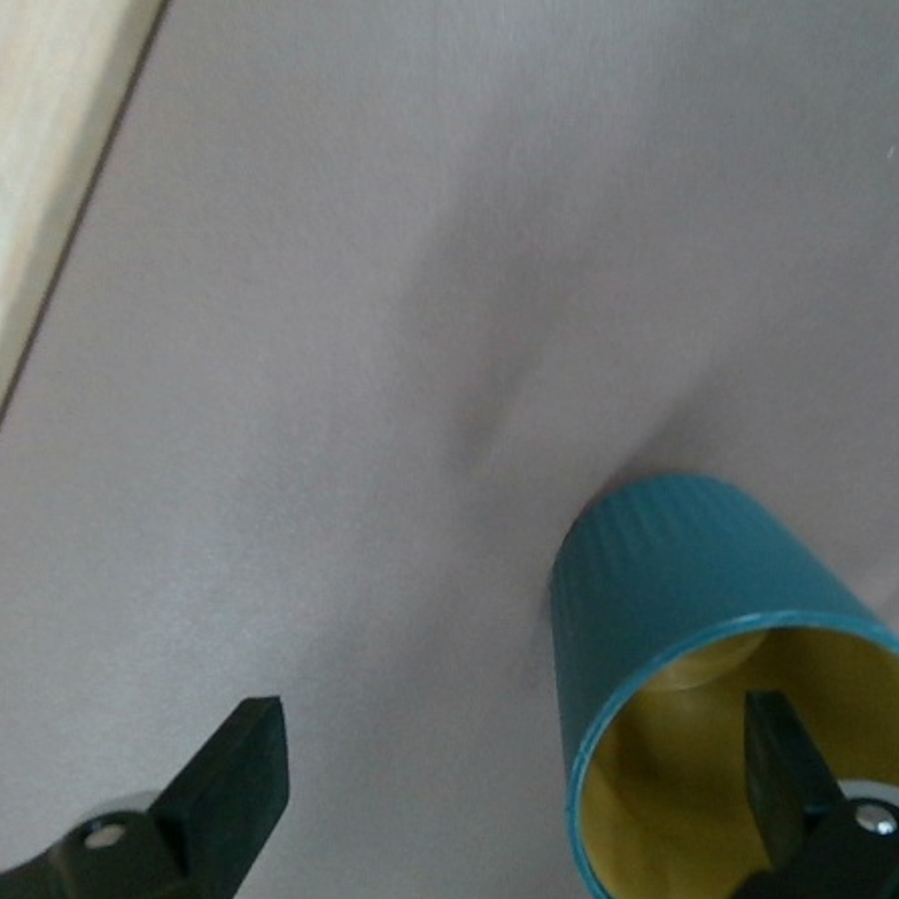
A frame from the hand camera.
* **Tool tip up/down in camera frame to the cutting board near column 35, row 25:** up
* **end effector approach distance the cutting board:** 28 millimeters
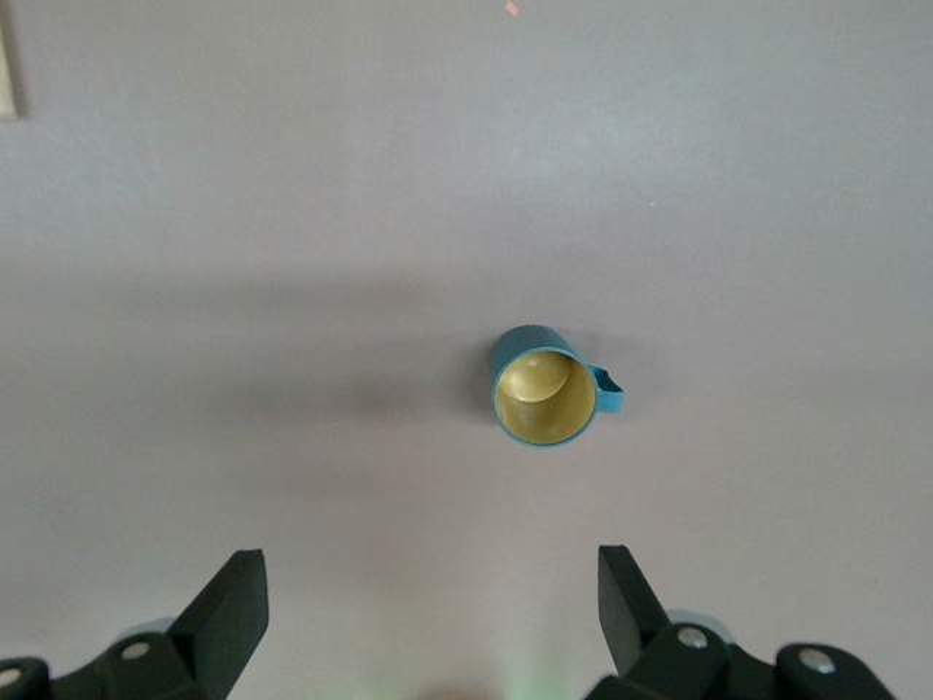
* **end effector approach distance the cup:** 354 millimeters
